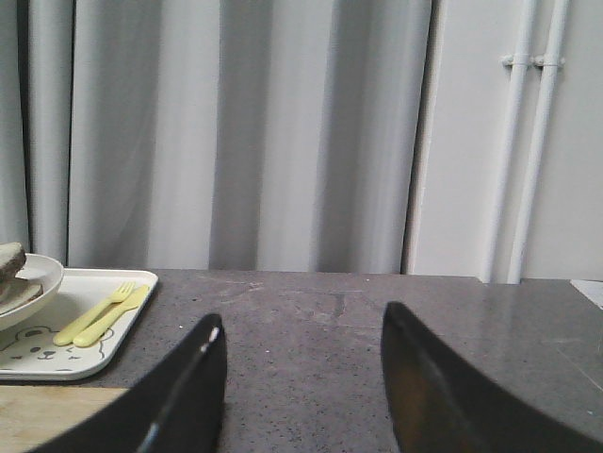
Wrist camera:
**Question:** Let me know the depth of the surface at (101, 412).
1) 3.8 cm 2) 7.3 cm
**Answer:** 2)

**Question:** What's the range from the camera to the surface at (491, 115)?
1) 35.5 cm 2) 149.0 cm 3) 17.3 cm 4) 72.7 cm
**Answer:** 4)

**Question:** What is the Euclidean distance between the surface at (49, 79) and the surface at (500, 226)?
1) 124.4 cm 2) 72.3 cm
**Answer:** 2)

**Question:** Camera distance of the surface at (49, 79)?
1) 67.8 cm 2) 144.9 cm
**Answer:** 1)

**Question:** Kindly provide the distance between the surface at (101, 412) and the surface at (491, 115).
1) 16.9 cm 2) 75.7 cm 3) 35.8 cm
**Answer:** 2)

**Question:** From this vantage point, how far off is the surface at (370, 211)?
1) 78.0 cm 2) 47.4 cm
**Answer:** 1)

**Question:** what depth is the surface at (500, 226) at
1) 143.4 cm 2) 20.7 cm 3) 75.2 cm 4) 39.5 cm
**Answer:** 3)

**Question:** Please tell me the depth of the surface at (75, 192) as seen from the camera.
1) 72.4 cm 2) 38.9 cm
**Answer:** 1)

